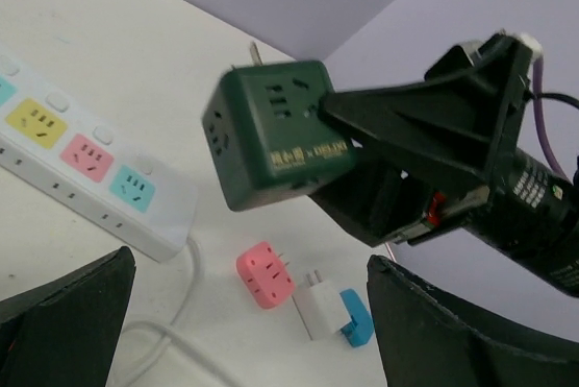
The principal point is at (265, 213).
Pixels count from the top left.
**Question:** The camera defines the axes x right, y down, z forward. What's the position of the pink adapter relative to it in metres?
**Answer:** (0.002, 0.064, 0.432)

**Question:** xyz of the strip relative to the camera, in metres, axes x right, y down, z forward.
**Answer:** (-0.161, -0.056, 0.300)

**Question:** Measured from the gripper fingertips, where does the plug sit? Use metres and the camera axes x right, y down, z forward, and give x, y, z.
**Answer:** (0.009, -0.053, 0.029)

**Question:** Measured from the gripper fingertips, where does the white charger sit? Use metres and the camera axes x right, y down, z forward, and give x, y, z.
**Answer:** (0.068, 0.091, 0.300)

